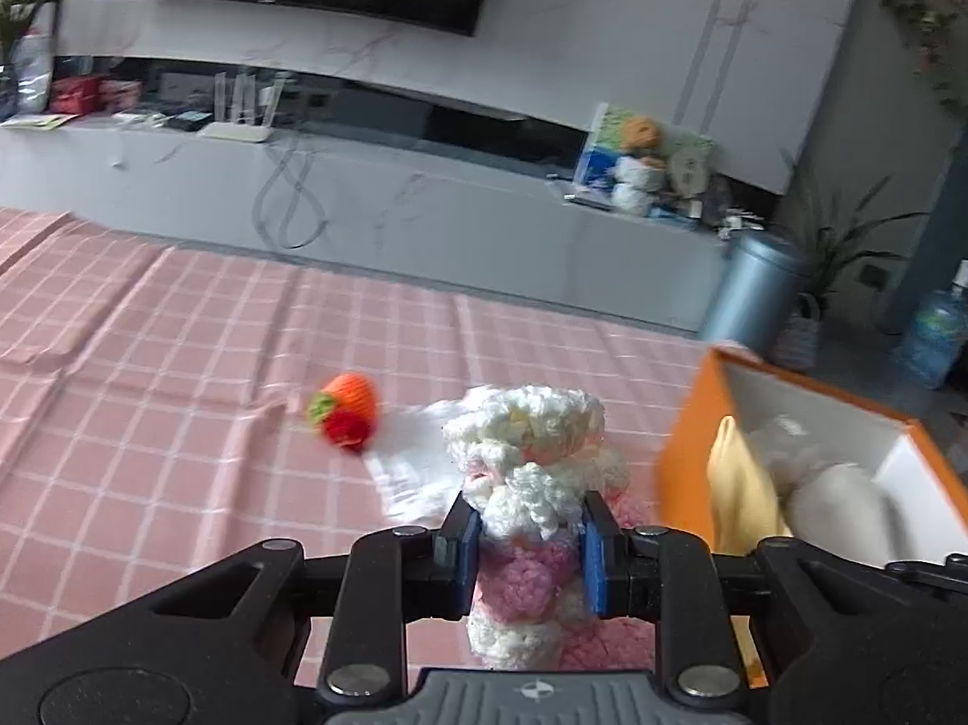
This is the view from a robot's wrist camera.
Give your best guess for how wide the crocheted orange fruit is. Report lengths in mm. -> 47
For this photo, is the crocheted orange fruit or the orange box located at <886, 442> closer to the camera? -> crocheted orange fruit
Say the depth of the yellow cloth located at <743, 496>. Report lengths in mm. -> 182
